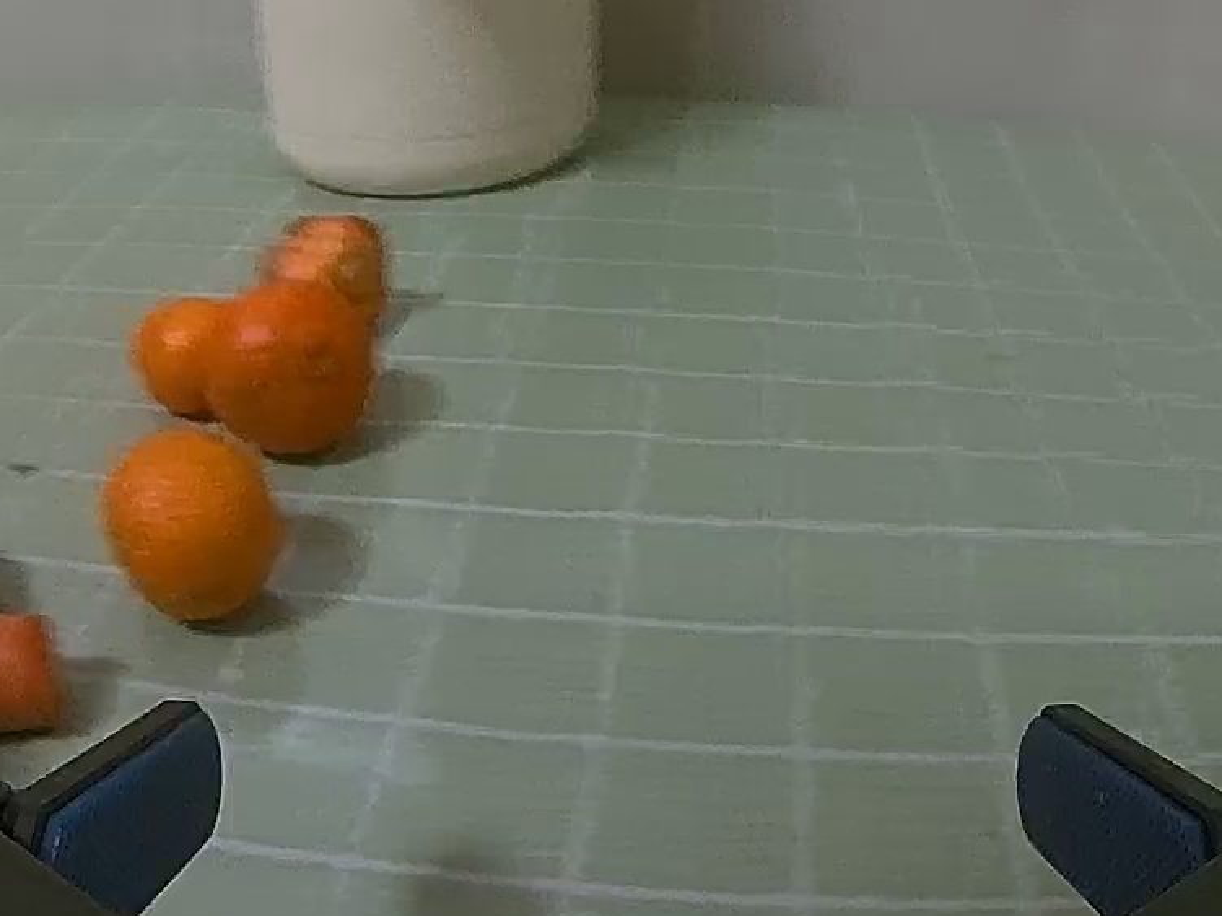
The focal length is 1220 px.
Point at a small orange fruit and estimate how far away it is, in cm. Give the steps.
Position in the image: (186, 505)
Opposite edges: (156, 434), (228, 616)
Size in the image = sqrt((228 - 156)^2 + (616 - 434)^2) = 196 px
Actual size: about 3.8 cm
Depth = focal length * actual size / size in the image = 1220 * 3.8 / 196 = 23.7 cm
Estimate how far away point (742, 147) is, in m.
0.485
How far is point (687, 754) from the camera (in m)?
0.210
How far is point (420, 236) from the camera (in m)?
0.407
